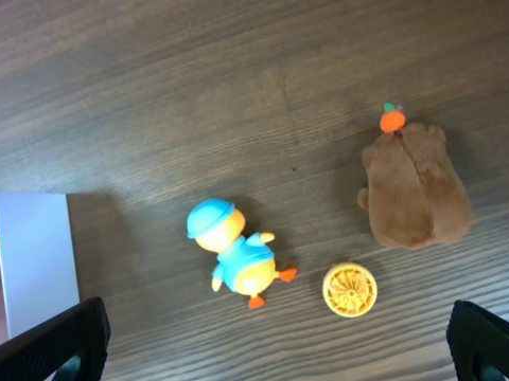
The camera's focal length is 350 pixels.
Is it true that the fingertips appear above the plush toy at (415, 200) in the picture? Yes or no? no
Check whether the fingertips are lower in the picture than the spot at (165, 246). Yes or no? yes
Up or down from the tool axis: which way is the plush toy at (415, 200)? down
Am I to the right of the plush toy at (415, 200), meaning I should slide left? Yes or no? no
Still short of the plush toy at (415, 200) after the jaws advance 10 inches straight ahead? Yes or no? no
